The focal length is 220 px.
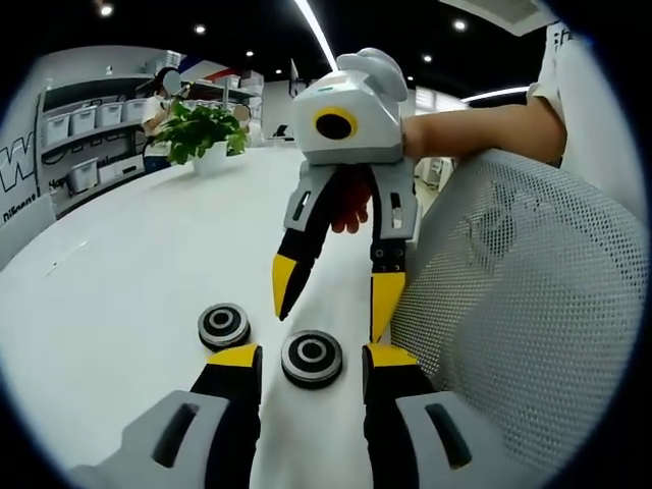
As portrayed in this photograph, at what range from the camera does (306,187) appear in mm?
170

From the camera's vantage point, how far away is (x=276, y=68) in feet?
12.846

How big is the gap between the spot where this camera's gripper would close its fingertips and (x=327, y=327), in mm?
60

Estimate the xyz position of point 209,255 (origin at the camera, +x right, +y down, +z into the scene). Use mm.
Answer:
(-144, 9, 255)

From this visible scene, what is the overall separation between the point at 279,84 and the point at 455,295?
6.283 meters

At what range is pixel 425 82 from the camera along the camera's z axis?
12.308ft

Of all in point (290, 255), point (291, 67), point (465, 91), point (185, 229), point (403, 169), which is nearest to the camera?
point (403, 169)

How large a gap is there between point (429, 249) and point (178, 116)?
898 millimetres

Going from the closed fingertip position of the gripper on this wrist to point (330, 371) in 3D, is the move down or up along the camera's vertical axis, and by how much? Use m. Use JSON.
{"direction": "down", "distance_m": 0.020}

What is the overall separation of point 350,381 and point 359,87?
19.0cm

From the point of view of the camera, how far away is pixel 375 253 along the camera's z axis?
13.4cm

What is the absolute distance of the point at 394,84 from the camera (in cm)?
10.4

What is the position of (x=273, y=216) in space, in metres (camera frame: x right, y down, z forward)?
(-0.082, -0.056, 0.373)

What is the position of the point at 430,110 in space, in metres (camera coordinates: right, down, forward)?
(2.964, -3.695, 4.367)

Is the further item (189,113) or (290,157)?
(290,157)

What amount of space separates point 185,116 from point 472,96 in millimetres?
6399

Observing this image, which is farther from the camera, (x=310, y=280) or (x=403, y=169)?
(x=310, y=280)

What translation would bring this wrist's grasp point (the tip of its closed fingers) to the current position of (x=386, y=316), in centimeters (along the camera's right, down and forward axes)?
(3.8, -1.6, 0.9)

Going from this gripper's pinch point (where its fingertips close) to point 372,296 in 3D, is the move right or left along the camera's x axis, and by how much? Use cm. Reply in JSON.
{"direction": "right", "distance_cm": 2.9}

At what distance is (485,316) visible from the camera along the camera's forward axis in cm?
12.1

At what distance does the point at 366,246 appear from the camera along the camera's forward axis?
0.301 m

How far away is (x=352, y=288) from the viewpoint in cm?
22.0

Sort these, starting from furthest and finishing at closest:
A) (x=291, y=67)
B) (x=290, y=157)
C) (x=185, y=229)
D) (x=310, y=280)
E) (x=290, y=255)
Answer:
1. (x=291, y=67)
2. (x=290, y=157)
3. (x=185, y=229)
4. (x=310, y=280)
5. (x=290, y=255)

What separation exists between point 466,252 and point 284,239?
16.3cm

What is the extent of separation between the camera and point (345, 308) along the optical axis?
0.196 metres

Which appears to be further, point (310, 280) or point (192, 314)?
point (310, 280)

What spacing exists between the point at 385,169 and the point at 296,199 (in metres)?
0.074
